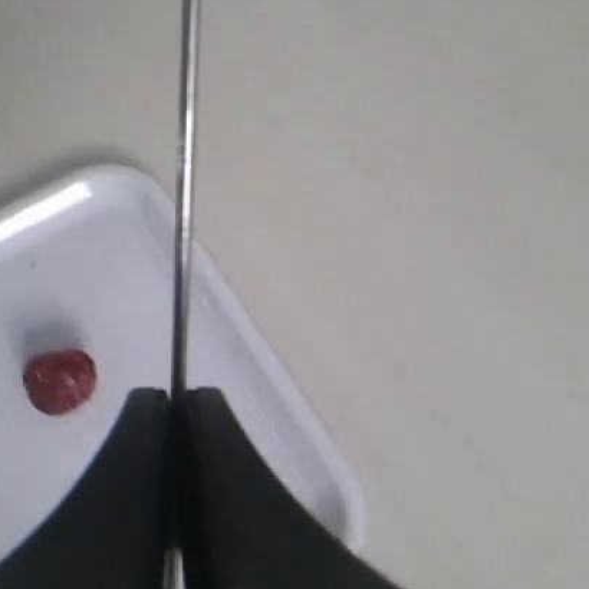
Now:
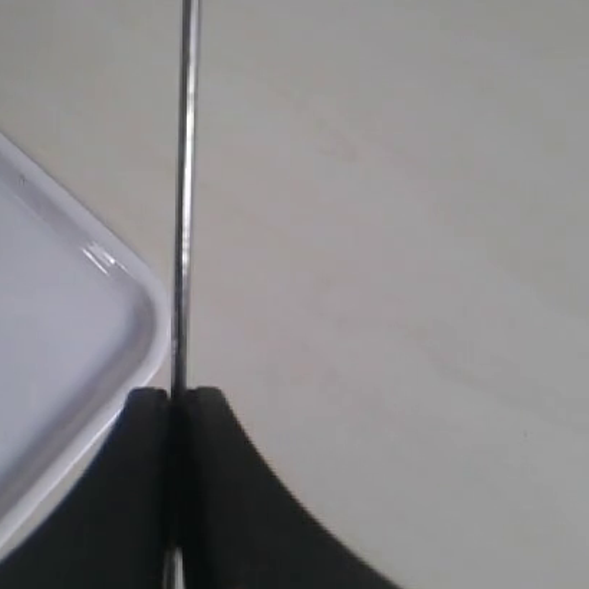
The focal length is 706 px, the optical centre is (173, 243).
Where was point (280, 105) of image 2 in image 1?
[534, 326]
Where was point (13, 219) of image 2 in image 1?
[203, 359]
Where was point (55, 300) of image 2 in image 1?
hidden
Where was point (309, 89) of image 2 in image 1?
[571, 318]
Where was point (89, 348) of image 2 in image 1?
hidden
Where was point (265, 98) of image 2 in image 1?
[516, 312]
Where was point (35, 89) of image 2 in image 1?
[255, 223]
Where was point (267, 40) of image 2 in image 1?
[529, 248]
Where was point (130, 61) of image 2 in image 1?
[366, 223]
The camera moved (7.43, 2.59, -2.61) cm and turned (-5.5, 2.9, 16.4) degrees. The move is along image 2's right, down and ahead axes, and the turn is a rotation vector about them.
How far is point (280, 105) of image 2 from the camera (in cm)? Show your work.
Match in image 1: (534, 326)
Lens distortion: small
Corrected for the turn = (534, 326) rotated by (5.5, -2.9, -16.4) degrees = (489, 160)
Shift in x = 489 - 280 = 209 px
Pixels from centre = 489 - 173 = 316 px
Depth = (focal length · move right - pixels from centre · move ahead) / shift = (706 · 7.43 - 316 · (-2.61)) / 209 = (5245.58 - (-824.76)) / 209 = 6070.34 / 209 = 29.0 cm
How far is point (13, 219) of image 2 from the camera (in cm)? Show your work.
Match in image 1: (203, 359)
Lens distortion: small
Corrected for the turn = (203, 359) rotated by (5.5, -2.9, -16.4) degrees = (189, 283)
Shift in x = 189 - 13 = 176 px
Pixels from centre = 189 - 173 = 16 px
Depth = (focal length · move right - pixels from centre · move ahead) / shift = (706 · 7.43 - 16 · (-2.61)) / 176 = (5245.58 - (-41.76)) / 176 = 5287.34 / 176 = 30.0 cm
